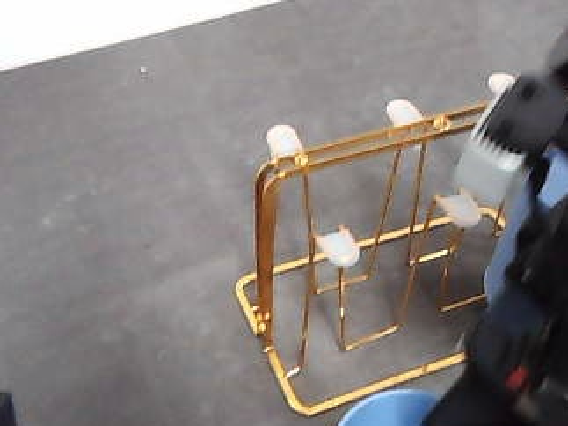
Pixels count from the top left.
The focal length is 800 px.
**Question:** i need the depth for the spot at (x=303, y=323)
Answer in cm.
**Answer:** approx. 57.2 centimetres

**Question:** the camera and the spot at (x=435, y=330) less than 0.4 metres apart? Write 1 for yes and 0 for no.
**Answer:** 0

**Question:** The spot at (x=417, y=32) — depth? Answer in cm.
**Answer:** approx. 85.7 centimetres

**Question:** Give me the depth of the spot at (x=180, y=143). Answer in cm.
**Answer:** approx. 73.3 centimetres

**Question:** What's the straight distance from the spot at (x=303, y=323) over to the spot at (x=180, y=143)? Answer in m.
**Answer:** approx. 0.242 metres

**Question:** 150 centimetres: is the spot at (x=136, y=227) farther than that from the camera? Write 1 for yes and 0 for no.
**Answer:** 0

